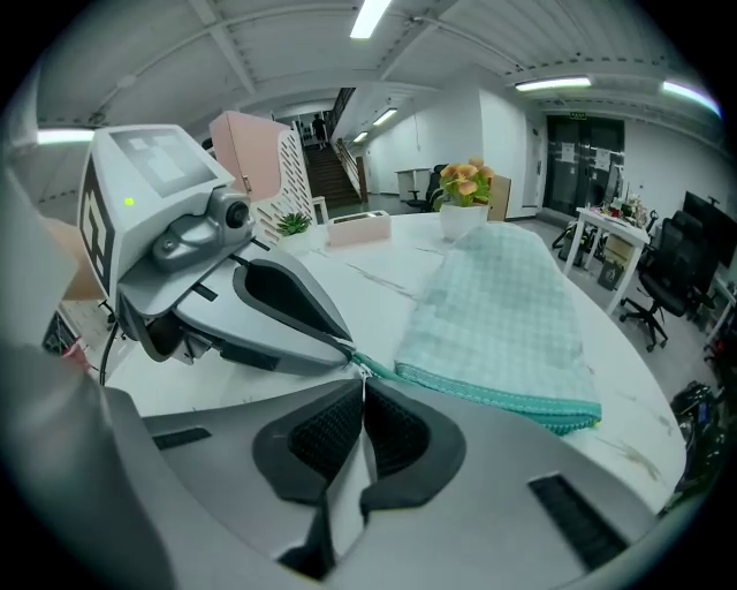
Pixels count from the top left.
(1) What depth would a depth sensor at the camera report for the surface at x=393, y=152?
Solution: 378.8 centimetres
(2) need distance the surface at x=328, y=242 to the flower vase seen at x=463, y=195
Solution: 29.9 centimetres
